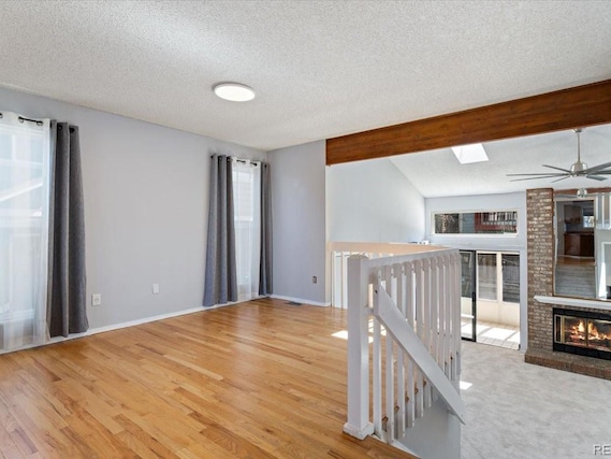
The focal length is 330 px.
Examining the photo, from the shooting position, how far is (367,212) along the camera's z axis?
6.30 m

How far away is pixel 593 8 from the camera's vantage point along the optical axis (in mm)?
1930

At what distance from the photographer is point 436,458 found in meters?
2.54

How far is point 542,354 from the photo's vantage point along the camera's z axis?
5.62 meters

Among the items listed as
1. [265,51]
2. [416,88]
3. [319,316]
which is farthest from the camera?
[319,316]

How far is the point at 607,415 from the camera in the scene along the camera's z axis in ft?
12.5

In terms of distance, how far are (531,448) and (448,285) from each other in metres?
2.18

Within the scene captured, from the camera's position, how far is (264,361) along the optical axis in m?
2.78

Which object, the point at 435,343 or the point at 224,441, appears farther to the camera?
the point at 435,343

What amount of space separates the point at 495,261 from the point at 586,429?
5.37 m

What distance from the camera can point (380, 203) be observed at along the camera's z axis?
22.8ft

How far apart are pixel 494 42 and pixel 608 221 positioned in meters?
5.65

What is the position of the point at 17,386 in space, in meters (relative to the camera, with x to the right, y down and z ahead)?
(-1.98, 1.08, 2.40)

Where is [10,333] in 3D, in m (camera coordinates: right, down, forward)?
(-2.58, 0.91, 3.05)

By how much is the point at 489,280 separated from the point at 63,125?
920 cm

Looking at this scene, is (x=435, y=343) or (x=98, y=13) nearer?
(x=98, y=13)

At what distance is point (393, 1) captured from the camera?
193 cm

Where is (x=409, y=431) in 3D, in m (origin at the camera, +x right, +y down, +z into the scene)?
(0.71, 1.38, 2.25)

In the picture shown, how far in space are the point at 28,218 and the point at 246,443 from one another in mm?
2865

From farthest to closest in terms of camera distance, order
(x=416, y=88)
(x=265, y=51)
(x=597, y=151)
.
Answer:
(x=597, y=151)
(x=416, y=88)
(x=265, y=51)

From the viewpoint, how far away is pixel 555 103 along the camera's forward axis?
3.10m

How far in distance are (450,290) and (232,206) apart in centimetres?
310

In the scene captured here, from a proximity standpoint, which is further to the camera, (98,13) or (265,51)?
(265,51)
